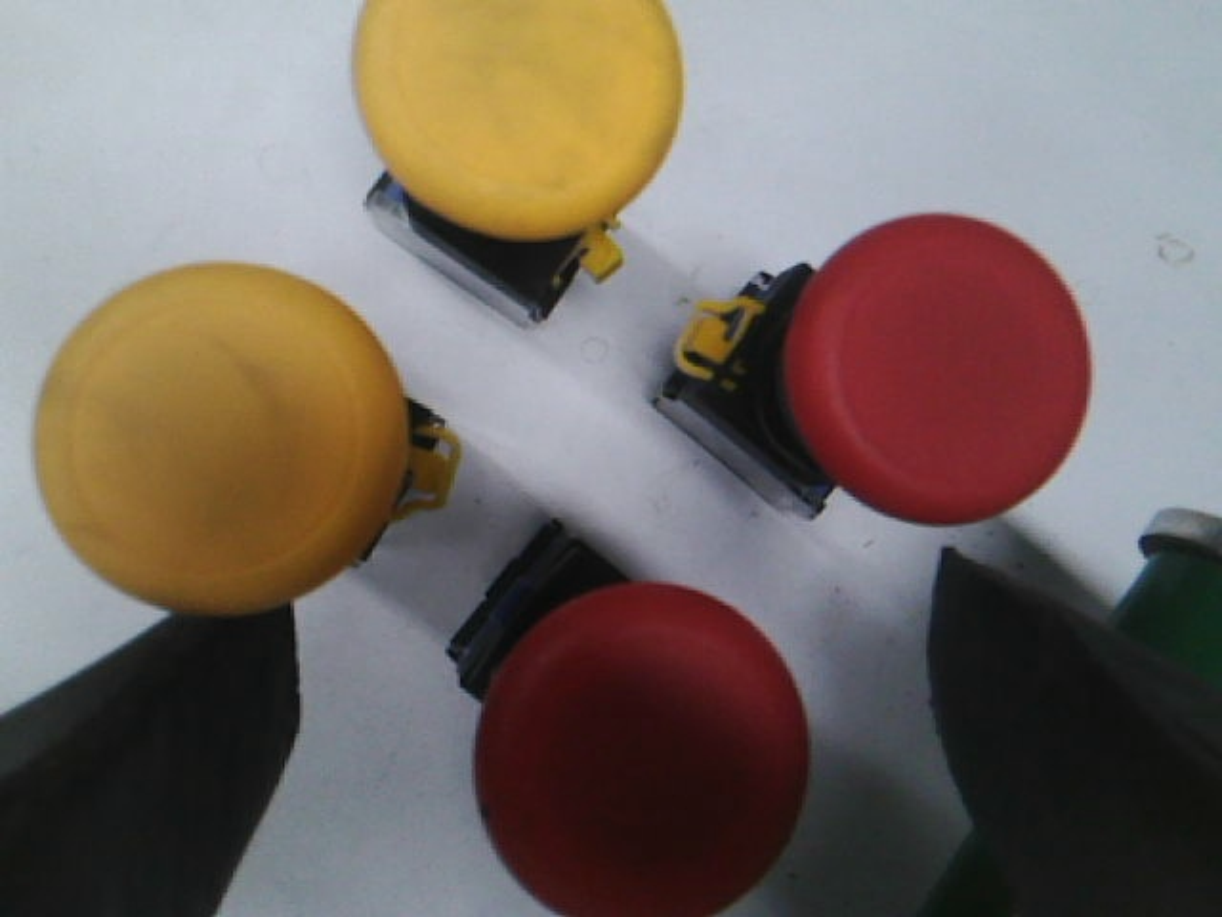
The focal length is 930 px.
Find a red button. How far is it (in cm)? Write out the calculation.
Position in the image: (940, 354)
Edges: (830, 260), (1047, 478)
Span in the image = √((1047 - 830)² + (478 - 260)²) = 308 px
True span ≈ 3.8 cm
Distance from the camera = focal length · true span / span in the image = 930 · 3.8 / 308 = 11.5 cm
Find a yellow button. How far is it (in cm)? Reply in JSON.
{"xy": [222, 430], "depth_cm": 9.9}
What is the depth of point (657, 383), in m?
0.183
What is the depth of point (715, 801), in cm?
10.4
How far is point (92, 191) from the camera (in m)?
0.168
